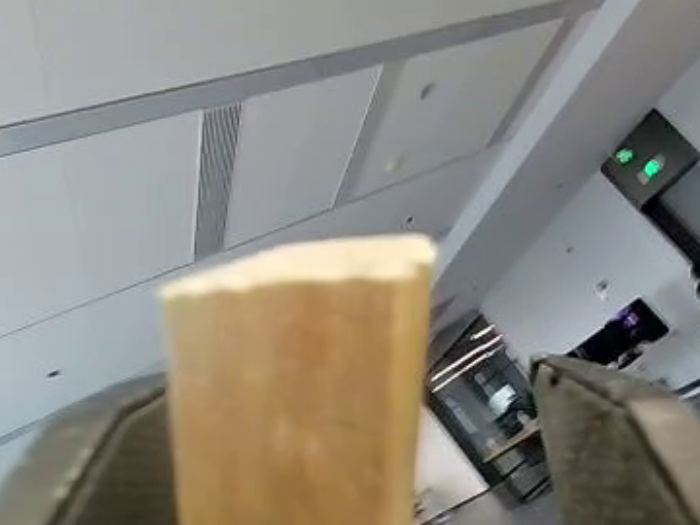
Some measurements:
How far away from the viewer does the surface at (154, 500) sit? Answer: About 7.5 centimeters
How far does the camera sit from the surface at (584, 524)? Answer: About 7.5 centimeters
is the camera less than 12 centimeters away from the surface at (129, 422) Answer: Yes
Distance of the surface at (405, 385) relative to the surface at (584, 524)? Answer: About 3.2 centimeters
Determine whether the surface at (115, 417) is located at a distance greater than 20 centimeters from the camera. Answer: No
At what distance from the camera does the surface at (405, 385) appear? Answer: About 7.0 centimeters
